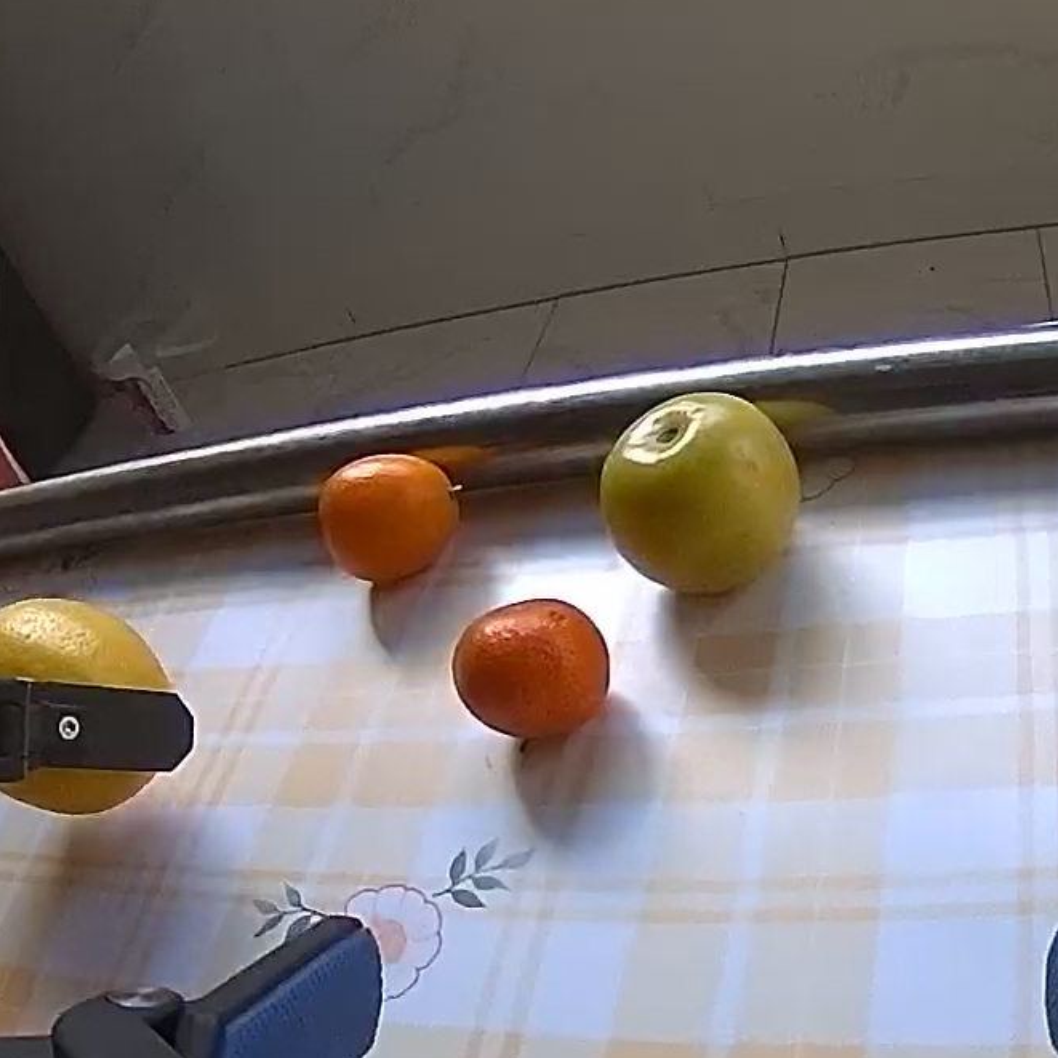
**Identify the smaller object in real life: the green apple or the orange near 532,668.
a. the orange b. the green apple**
a

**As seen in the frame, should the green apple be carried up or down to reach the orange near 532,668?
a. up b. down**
b

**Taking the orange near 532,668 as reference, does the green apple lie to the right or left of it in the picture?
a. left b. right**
b

